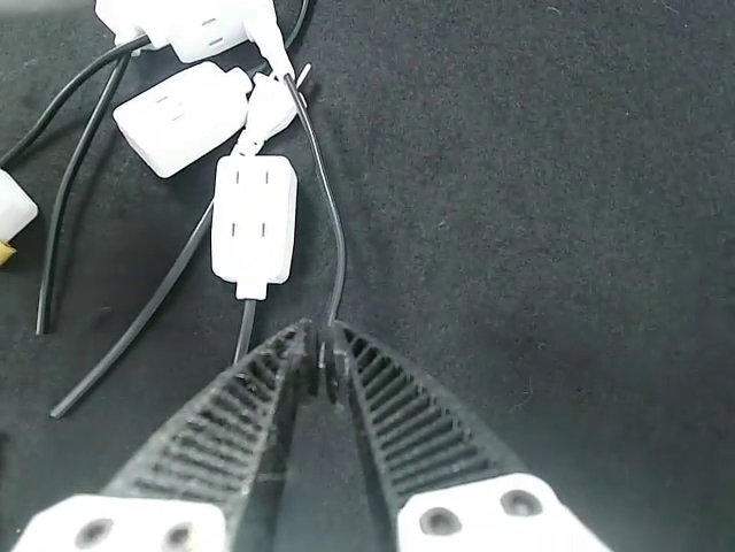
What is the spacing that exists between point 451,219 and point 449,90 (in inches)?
2.39

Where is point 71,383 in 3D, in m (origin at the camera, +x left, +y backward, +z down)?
(0.115, -0.210, 0.046)

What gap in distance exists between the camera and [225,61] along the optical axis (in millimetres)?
243

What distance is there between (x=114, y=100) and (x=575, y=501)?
0.254 meters

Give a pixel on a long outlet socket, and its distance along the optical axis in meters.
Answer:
[255,220], 0.201 meters

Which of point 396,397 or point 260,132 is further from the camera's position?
point 260,132

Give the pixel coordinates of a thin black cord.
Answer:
(340,254)

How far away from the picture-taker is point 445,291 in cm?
21.0

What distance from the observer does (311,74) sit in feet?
0.783

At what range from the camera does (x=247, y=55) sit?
0.796ft

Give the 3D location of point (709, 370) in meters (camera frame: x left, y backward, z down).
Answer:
(-0.131, -0.196, 0.038)

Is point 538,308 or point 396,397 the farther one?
point 538,308

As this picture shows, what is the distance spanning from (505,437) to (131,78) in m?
0.225

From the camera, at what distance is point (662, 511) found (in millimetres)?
185

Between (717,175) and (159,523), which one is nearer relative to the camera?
(159,523)

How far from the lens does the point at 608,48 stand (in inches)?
9.19

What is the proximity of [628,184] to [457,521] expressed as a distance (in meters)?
0.186

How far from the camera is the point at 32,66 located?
0.815 feet

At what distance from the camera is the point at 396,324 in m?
0.208
